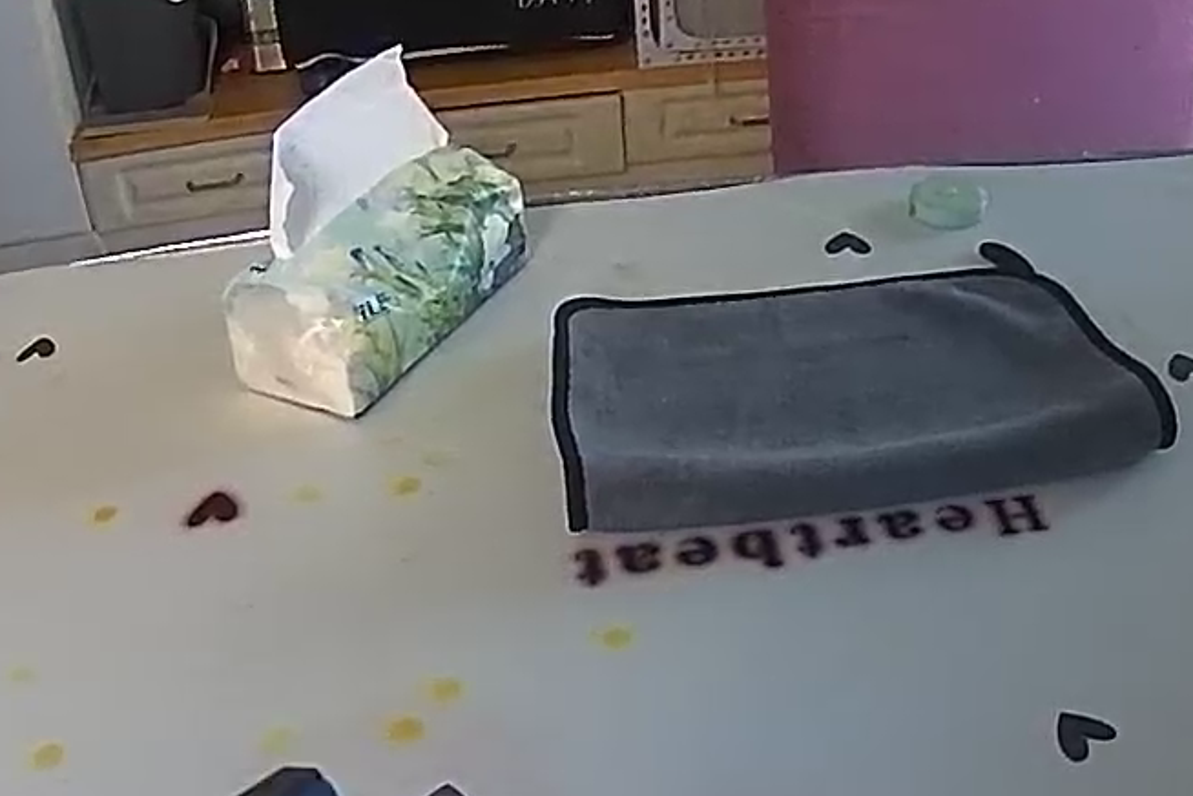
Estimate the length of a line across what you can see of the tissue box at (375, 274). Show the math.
Real size: about 8.9 cm
Opposite edges: (334, 216), (428, 351)
Size in pixels = sqrt((428 - 334)^2 + (351 - 216)^2) = 165 px
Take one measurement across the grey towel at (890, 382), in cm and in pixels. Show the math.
Real size: about 29.9 cm
Opposite edges: (556, 427), (1120, 352)
Size in pixels = sqrt((1120 - 556)^2 + (427 - 352)^2) = 569 px
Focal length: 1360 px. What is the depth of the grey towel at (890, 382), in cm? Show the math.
Distance = focal length * real size / size in pixels = 1360 * 29.9 / 569 = 71.5 cm
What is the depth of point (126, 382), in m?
0.724
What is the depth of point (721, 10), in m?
2.243
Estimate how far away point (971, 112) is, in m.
2.137
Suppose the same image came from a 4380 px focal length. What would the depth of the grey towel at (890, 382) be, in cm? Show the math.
Distance = focal length * real size / size in pixels = 4380 * 29.9 / 569 = 230.2 cm
